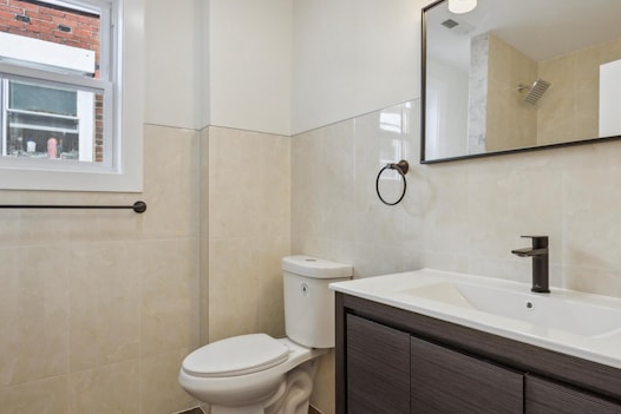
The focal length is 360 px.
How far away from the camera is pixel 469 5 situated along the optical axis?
1268 millimetres

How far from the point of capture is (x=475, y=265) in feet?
4.01

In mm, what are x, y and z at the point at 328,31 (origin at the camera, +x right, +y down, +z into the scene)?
(101, -938, 1925)

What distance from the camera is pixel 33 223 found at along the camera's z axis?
5.47 feet

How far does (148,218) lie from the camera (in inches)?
75.7

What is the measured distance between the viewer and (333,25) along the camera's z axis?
1889 mm

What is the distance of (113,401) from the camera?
183 cm

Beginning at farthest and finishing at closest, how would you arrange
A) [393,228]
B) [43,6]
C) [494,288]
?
[43,6] → [393,228] → [494,288]

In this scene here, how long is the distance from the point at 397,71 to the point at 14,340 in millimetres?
2029

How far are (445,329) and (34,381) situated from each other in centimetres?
182

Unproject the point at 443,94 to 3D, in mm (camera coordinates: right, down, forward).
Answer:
(505, -424, 1345)

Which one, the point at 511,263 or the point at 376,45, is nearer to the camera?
the point at 511,263

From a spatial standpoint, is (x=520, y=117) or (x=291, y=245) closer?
(x=520, y=117)

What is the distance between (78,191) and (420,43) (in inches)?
65.9

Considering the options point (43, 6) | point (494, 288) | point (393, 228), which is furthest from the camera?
point (43, 6)

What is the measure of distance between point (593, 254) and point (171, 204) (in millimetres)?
1848

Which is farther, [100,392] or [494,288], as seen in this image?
[100,392]

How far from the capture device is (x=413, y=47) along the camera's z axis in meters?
1.46

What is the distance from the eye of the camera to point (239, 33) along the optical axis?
2.05 m

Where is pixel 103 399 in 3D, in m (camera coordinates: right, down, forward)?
(-1.01, 0.94, 1.80)

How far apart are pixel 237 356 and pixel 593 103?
5.11 feet

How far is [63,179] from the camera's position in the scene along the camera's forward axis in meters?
1.72

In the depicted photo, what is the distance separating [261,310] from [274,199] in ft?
2.14
